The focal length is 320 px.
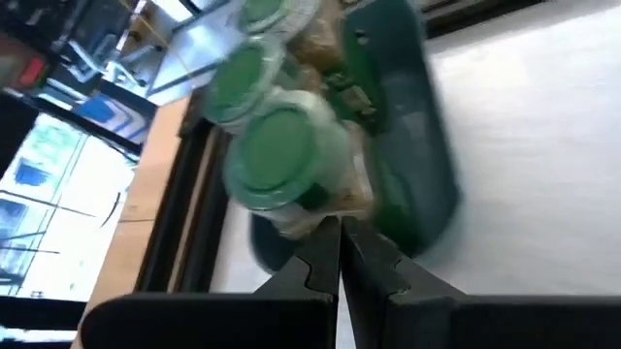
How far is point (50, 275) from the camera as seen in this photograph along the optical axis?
1.978 m

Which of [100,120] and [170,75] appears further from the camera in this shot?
[170,75]

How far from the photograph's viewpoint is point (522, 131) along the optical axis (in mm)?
168

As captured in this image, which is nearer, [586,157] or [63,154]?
[586,157]

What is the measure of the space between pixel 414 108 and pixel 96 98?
2354 millimetres

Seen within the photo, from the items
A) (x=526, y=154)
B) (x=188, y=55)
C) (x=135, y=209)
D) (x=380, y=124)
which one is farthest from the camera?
(x=188, y=55)

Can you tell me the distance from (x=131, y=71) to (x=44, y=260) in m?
1.596

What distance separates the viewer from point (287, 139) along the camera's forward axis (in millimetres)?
105

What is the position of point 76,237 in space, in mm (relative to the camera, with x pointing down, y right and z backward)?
(402, -1595, -2097)

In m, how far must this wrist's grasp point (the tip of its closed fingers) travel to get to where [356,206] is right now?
0.014

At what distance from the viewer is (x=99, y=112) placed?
2051 mm

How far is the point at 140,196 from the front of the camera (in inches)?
14.04

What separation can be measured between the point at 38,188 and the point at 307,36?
8.311ft

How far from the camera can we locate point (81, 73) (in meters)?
2.097

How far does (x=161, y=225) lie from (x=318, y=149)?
0.239 metres

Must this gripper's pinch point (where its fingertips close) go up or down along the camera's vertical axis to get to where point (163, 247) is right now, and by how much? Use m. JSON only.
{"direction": "down", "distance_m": 0.043}

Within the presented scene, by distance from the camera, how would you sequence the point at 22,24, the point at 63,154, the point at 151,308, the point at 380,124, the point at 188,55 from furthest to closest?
the point at 188,55 > the point at 63,154 > the point at 22,24 > the point at 380,124 > the point at 151,308

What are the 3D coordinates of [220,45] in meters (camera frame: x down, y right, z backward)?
(-1.027, -0.711, -2.423)

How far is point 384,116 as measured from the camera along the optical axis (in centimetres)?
20.6

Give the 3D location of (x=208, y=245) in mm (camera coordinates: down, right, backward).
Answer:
(56, -85, -256)

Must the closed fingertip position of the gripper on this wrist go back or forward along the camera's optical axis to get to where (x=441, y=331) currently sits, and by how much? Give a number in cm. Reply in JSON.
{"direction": "back", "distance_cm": 7.0}

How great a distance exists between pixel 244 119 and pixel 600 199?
16.0 centimetres

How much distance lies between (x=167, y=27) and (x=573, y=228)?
335.2 centimetres

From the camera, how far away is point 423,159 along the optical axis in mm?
190

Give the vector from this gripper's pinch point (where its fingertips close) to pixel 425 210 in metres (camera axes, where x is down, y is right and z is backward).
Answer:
(0.000, 0.053, -0.067)

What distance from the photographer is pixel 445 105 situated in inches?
7.79

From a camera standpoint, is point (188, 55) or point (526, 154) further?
point (188, 55)
